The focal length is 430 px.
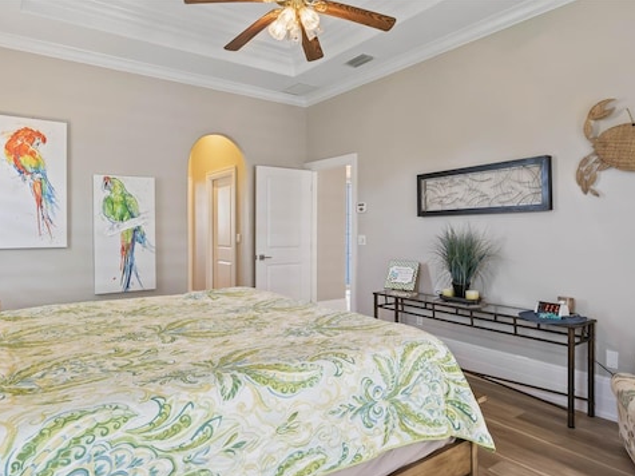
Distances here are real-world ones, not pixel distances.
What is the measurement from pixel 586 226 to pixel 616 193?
0.92ft

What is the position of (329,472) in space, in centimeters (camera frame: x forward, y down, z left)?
(149, 81, -4)

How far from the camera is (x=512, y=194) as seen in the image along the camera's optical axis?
3.46 meters

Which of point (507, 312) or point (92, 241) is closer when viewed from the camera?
point (507, 312)

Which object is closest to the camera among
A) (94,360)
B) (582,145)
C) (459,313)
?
(94,360)

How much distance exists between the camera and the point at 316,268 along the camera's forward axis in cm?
567

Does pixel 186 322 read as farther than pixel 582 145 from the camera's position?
No

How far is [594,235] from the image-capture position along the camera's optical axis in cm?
303

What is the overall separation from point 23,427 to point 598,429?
3.05 meters

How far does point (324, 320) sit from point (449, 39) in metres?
2.90

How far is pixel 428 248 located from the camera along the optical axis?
4106 mm

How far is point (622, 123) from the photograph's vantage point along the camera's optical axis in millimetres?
2879

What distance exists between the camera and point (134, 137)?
171 inches

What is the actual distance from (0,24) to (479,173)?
4163 millimetres

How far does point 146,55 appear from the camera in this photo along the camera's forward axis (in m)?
4.14

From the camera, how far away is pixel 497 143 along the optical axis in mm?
3576

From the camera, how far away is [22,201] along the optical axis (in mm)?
3741

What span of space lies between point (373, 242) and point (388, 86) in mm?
1630

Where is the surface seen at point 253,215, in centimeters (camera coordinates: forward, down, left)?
(518, -27, 78)

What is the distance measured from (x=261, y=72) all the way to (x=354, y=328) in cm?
345

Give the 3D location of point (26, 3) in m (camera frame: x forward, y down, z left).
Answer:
(3.26, -1.82, 2.27)

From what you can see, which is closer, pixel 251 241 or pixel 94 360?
pixel 94 360

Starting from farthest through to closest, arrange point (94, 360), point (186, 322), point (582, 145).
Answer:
point (582, 145) → point (186, 322) → point (94, 360)
